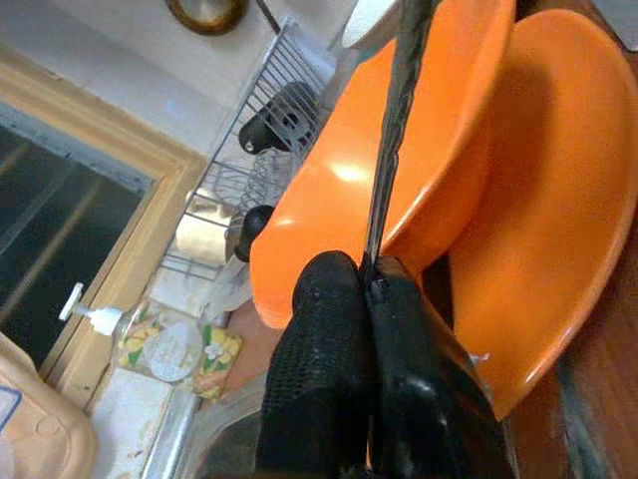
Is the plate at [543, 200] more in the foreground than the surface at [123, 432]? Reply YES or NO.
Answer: YES
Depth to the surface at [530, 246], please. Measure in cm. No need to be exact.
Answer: 15 centimetres
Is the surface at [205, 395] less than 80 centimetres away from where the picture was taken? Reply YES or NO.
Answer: YES
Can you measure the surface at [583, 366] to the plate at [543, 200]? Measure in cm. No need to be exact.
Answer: 6 centimetres
